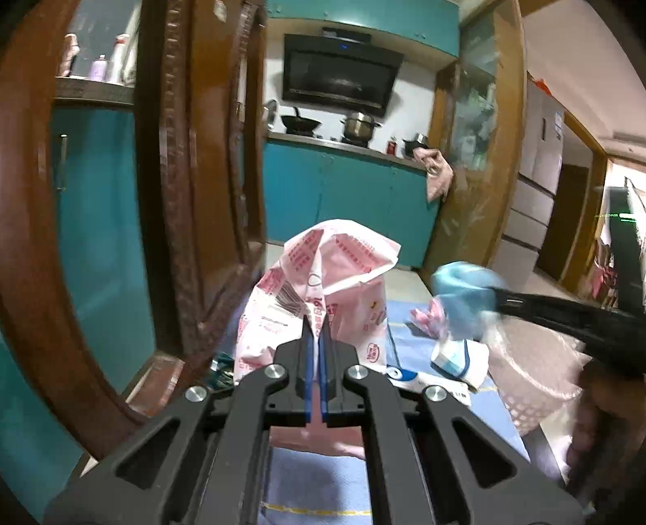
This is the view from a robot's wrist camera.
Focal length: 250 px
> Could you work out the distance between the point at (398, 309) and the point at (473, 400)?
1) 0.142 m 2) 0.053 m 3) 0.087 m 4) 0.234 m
4
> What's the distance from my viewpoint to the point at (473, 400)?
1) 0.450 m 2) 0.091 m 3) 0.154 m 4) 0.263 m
4
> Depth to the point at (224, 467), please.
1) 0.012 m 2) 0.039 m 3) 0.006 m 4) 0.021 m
2
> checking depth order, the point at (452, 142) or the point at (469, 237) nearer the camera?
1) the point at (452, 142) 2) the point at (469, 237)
2
